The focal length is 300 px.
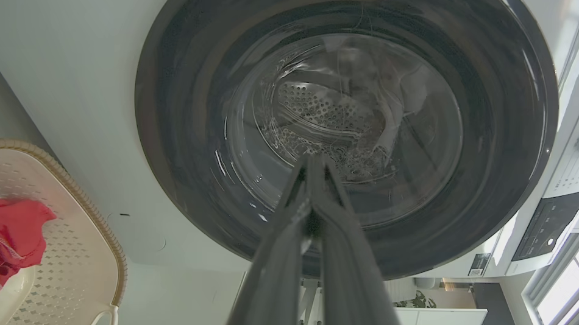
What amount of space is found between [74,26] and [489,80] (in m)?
0.481

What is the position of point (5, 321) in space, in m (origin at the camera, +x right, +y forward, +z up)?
(-0.376, 0.401, -0.211)

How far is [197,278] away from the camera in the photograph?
1.011m

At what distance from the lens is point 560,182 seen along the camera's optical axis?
0.371 meters

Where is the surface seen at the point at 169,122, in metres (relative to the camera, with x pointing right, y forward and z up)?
(-0.154, 0.393, 0.052)

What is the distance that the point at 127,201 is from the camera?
0.558m

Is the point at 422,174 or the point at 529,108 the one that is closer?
the point at 529,108

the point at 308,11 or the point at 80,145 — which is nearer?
the point at 308,11

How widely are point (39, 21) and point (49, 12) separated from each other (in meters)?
0.020

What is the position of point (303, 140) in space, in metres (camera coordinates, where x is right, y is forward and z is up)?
(0.023, 0.442, 0.033)

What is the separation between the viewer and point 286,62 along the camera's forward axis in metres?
0.356

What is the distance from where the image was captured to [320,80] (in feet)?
1.234

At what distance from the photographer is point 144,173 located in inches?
19.82

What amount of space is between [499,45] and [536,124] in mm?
94

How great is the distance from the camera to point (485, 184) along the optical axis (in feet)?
1.187

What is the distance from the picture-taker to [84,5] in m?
0.338

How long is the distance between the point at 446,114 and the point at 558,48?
0.427 ft

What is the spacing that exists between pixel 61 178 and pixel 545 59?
0.572 meters

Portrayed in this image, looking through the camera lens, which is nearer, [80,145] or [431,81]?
[431,81]

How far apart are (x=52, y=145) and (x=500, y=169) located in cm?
65.2

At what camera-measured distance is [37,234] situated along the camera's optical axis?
0.384 metres
